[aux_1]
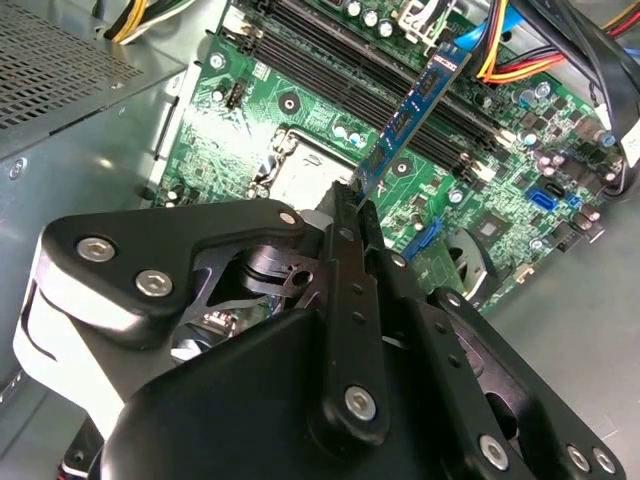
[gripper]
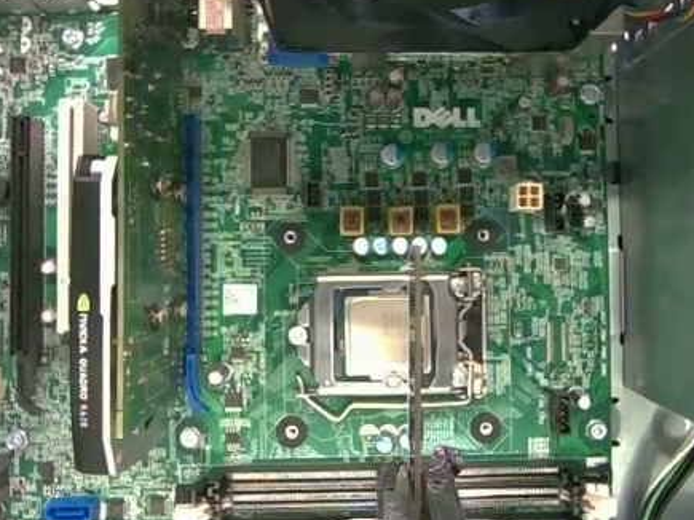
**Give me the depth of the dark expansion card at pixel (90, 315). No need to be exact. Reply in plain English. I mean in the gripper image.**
18 cm.

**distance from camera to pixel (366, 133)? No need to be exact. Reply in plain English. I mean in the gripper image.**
It's about 25 cm away.

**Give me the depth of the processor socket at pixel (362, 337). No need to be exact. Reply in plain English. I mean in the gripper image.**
Close to 24 cm.

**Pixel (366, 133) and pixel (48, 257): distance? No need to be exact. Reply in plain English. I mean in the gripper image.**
13 cm or so.

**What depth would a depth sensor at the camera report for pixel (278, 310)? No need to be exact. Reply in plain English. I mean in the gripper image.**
25 cm or so.

